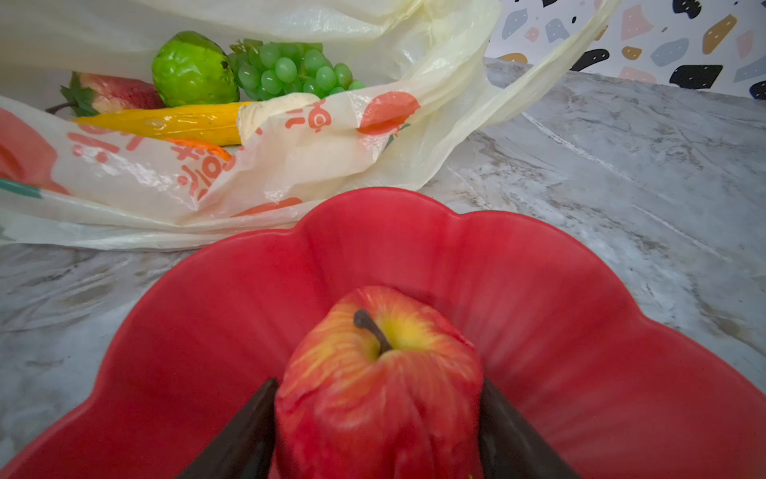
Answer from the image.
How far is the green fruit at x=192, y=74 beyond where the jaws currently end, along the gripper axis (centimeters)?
About 20.1 cm, forward only.

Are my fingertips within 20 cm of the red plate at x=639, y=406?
yes

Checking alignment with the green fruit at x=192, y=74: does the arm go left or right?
Should be left.

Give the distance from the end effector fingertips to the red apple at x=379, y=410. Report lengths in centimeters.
approx 3.2 cm

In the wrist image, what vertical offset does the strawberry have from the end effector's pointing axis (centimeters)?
A correction of 8.8 cm up.

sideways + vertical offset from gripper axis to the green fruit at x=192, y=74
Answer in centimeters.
Move the gripper 16.1 cm left and 10.3 cm up.

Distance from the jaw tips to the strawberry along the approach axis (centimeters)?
17.1 cm from the fingertips.

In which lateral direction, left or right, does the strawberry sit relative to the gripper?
Left.

